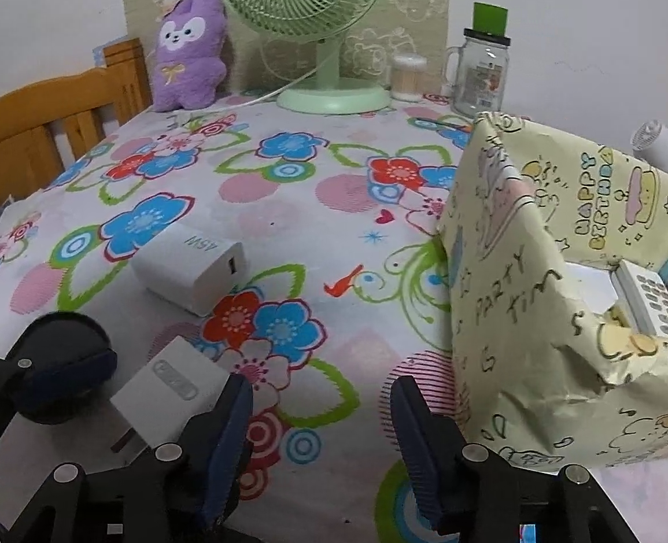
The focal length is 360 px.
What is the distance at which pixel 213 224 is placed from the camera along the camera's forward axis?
0.25 m

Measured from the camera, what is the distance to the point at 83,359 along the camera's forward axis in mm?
129

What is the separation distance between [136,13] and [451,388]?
30.06 inches

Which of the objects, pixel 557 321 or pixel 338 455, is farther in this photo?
pixel 338 455

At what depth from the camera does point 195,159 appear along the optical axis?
350mm

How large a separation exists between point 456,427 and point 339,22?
44.3 cm

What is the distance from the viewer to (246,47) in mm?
535

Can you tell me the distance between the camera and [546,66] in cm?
50.9

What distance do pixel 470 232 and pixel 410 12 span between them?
1.798ft

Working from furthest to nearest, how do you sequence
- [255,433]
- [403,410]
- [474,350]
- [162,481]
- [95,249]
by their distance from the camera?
[95,249], [255,433], [474,350], [403,410], [162,481]

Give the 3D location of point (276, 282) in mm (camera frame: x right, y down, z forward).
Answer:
(-34, 6, 210)

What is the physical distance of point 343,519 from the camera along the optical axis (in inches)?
4.48

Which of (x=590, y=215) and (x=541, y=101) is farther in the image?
(x=541, y=101)

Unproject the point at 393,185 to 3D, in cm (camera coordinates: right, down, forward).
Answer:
(5.1, -7.4, 29.8)

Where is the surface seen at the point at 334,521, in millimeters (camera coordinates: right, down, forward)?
(1, 96, 113)

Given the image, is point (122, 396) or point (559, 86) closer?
point (122, 396)

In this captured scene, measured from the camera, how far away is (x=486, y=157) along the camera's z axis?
0.14m

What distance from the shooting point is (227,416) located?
0.09 m

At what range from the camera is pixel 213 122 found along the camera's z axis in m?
0.44

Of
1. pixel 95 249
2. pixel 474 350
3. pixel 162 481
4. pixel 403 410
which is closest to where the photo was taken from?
pixel 162 481

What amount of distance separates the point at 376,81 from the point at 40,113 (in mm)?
734

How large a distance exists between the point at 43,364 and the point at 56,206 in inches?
10.48
